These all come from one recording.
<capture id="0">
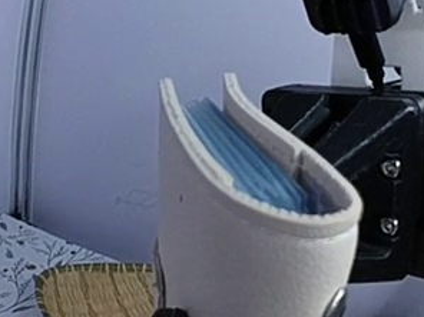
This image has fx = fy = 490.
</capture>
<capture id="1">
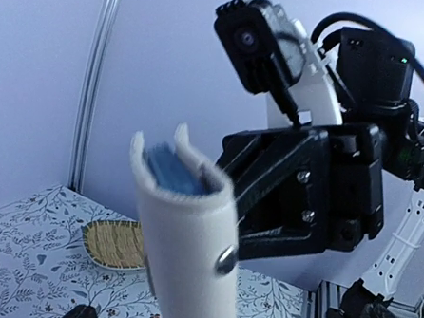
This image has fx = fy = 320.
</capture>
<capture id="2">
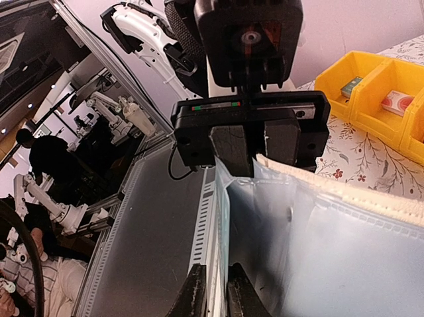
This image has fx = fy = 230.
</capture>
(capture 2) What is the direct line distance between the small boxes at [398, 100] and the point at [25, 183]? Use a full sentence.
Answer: From the small boxes at [398, 100] to the point at [25, 183] it is 122.3 cm.
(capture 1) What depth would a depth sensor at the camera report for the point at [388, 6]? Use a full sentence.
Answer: Looking through the camera, the point at [388, 6] is about 57.6 cm away.
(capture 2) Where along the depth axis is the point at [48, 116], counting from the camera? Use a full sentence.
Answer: Relative to the camera, the point at [48, 116] sits at a depth of 300.6 cm.
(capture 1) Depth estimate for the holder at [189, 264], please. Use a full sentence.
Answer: From where the picture was taken, the holder at [189, 264] is about 6.5 cm away.
